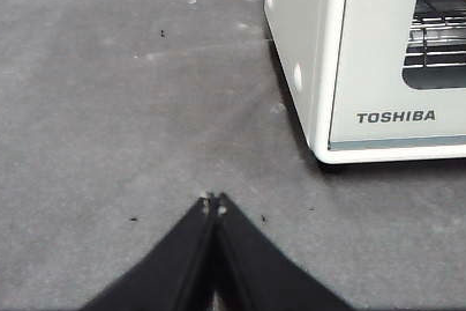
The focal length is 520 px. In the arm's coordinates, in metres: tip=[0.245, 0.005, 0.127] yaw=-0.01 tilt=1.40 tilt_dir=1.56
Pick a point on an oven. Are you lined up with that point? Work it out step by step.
Oven: pixel (358, 6)
Going straight down, the gripper lands: below the image
Error right in the image ≈ 0.065 m
Error up in the image ≈ 0.137 m
Image right, in the arm's axes = (cos(yaw), sin(yaw)) = (cos(-0.01), sin(-0.01)) = (1.000, -0.010)
Image up, in the arm's axes = (-sin(yaw), cos(yaw)) = (0.010, 1.000)
Move = error right × image right + error up × image up = 0.065 × (1.000, -0.010) + 0.137 × (0.010, 1.000) = (0.066, 0.136) m
Target = tip + move = (0.245, 0.005) + (0.066, 0.136) = (0.311, 0.141) m
Distance to move = √(0.066² + 0.136²) = 0.151 m
Lined up (within 0.02 m)? 0.151 ≥ 0.02, so no
